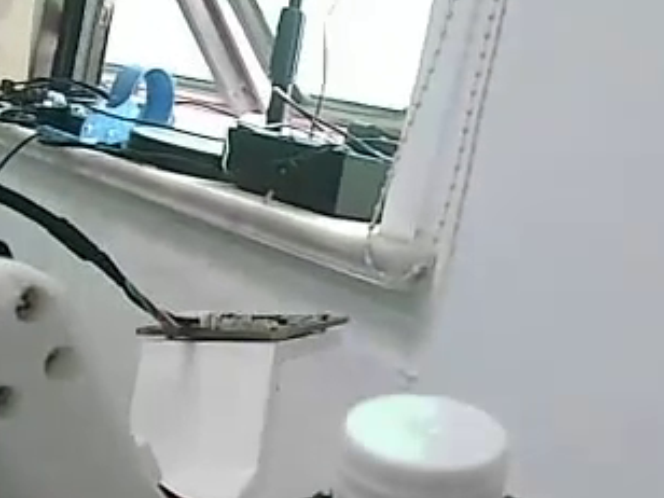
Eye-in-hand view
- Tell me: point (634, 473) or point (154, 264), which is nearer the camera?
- point (634, 473)
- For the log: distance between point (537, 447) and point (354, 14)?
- 0.603 metres
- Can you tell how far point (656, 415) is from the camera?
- 0.524 metres
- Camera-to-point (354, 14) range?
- 1.052 metres
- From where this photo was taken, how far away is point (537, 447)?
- 0.587 metres
